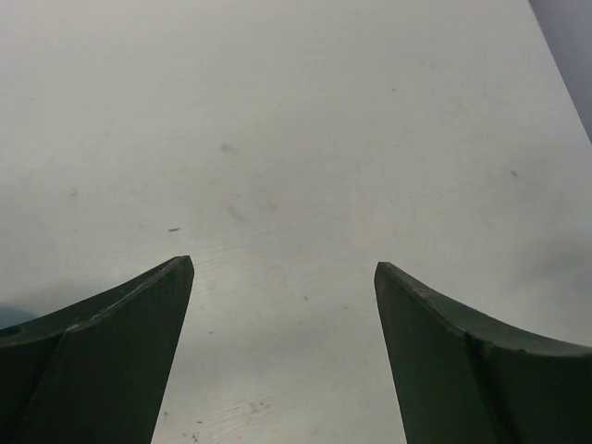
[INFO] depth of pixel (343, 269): 48.0 centimeters
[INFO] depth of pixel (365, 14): 58.3 centimeters
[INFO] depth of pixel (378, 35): 57.9 centimeters
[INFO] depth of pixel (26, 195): 41.8 centimeters
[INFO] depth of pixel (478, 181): 55.7 centimeters
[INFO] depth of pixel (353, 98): 54.2 centimeters
